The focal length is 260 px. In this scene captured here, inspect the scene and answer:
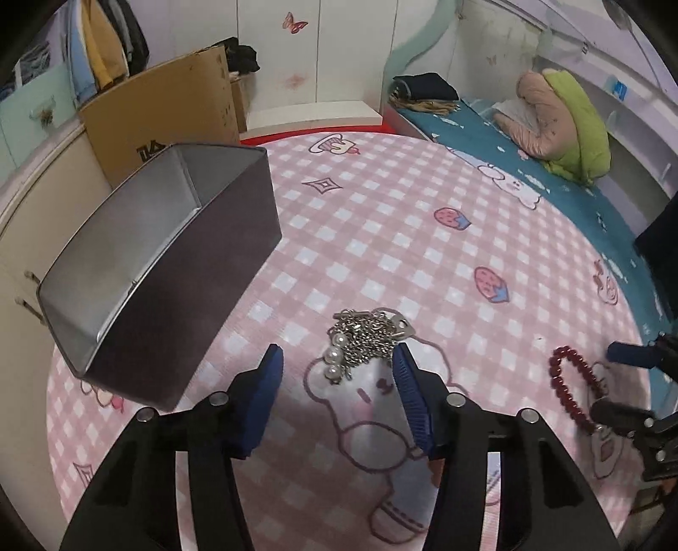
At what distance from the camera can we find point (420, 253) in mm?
177

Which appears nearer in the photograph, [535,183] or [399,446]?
[399,446]

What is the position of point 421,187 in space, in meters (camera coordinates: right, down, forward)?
(0.074, -0.089, 0.222)

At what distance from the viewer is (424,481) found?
98 millimetres

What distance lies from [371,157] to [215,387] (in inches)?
9.67

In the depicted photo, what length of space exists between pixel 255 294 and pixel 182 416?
97 millimetres

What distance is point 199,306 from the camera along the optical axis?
0.115 meters

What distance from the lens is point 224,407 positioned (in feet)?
0.227

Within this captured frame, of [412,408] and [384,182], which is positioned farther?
[384,182]

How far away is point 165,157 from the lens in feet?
0.467

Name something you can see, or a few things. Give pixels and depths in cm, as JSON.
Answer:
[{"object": "cardboard box", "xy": [170, 115], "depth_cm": 49.8}, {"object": "grey metal tin", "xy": [170, 263], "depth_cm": 8.9}]

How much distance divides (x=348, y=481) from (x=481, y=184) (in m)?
0.282

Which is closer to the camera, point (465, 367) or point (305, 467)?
point (305, 467)

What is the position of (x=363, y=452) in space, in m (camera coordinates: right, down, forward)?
(0.011, 0.081, 0.107)

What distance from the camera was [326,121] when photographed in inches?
40.95

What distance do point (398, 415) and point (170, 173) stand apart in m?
0.220

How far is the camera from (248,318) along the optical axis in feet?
0.477

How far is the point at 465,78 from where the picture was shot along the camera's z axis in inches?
44.75
